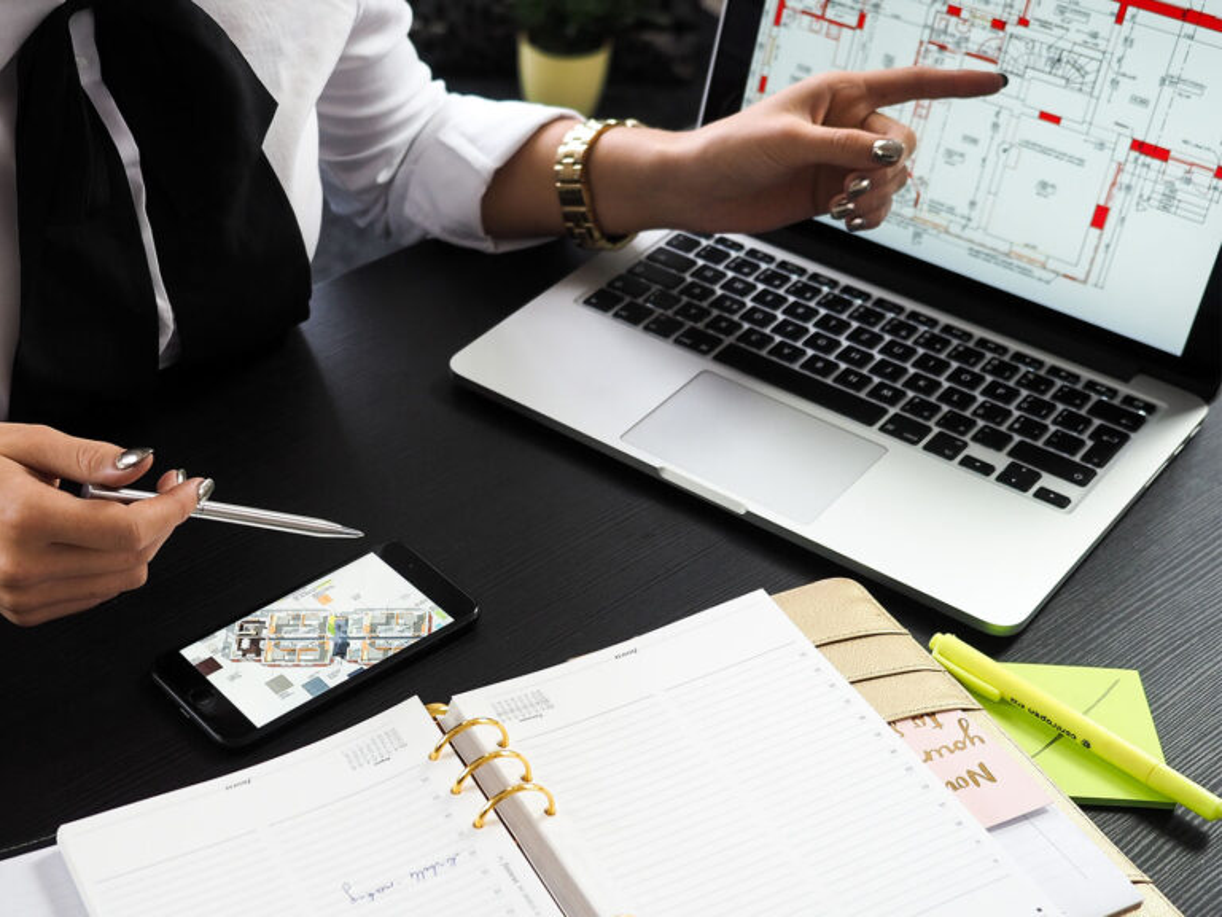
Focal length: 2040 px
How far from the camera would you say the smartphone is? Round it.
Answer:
75 cm
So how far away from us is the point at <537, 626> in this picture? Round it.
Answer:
76 cm
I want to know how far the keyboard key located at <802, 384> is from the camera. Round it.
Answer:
86 cm
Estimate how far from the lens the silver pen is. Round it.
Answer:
75 cm
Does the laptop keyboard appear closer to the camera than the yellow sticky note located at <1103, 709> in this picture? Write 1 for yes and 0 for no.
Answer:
0
